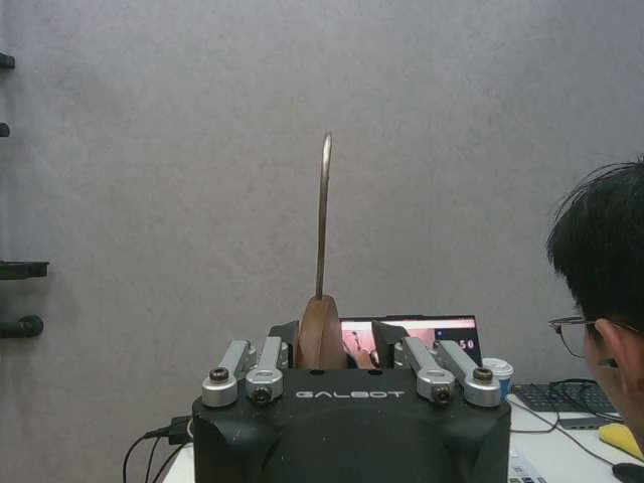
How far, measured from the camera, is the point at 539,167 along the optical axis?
112.9 centimetres

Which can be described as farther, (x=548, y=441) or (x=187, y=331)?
(x=187, y=331)

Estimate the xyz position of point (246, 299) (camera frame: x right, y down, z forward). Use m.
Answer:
(-0.202, 0.154, 1.110)

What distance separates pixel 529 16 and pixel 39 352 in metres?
1.677

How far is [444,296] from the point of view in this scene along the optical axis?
3.705 feet

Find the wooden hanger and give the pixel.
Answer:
(319, 337)

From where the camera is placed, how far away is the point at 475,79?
43.85 inches

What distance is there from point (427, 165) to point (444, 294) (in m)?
0.370

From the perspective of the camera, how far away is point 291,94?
43.17 inches

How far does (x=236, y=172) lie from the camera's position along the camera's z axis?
3.603 feet

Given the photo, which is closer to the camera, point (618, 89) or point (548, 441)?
point (548, 441)

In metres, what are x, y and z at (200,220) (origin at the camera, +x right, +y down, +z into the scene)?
(-0.327, -0.066, 1.099)

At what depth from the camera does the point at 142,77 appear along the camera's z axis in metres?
1.082

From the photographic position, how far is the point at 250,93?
1093 mm

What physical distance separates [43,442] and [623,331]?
1377 mm

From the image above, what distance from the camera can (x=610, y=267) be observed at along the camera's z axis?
29.9cm

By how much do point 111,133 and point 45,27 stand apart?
0.333 m
